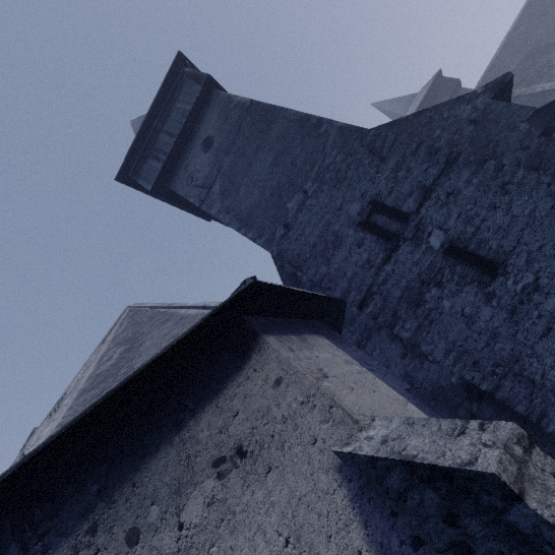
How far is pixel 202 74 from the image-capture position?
370 inches

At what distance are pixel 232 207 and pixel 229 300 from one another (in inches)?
183

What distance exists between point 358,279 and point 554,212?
3171mm

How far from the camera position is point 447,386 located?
5704 mm

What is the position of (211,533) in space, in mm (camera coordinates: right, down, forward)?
(-646, 2498, 3324)

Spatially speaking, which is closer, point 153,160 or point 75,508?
point 75,508

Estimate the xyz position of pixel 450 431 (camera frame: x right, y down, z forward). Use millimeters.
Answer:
(1659, 1464, 3196)

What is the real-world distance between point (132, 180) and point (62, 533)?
9.74 metres

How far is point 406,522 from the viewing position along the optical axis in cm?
320

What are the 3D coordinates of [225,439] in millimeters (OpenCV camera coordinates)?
(-609, 1865, 3867)

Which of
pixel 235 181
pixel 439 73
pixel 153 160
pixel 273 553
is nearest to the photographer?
pixel 273 553

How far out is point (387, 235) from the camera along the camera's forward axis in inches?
243

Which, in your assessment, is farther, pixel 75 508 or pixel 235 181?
pixel 235 181

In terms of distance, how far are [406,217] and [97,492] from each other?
19.9 ft

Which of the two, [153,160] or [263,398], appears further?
[153,160]

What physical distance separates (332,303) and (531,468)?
4.56 meters

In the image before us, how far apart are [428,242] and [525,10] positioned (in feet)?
89.8

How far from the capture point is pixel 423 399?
575 centimetres

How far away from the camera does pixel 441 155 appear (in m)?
5.85

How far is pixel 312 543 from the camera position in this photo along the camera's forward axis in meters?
3.20

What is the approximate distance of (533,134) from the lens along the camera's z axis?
282 inches

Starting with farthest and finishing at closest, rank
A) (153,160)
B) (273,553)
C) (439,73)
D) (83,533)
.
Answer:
(439,73) → (153,160) → (83,533) → (273,553)

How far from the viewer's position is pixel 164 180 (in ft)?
32.7
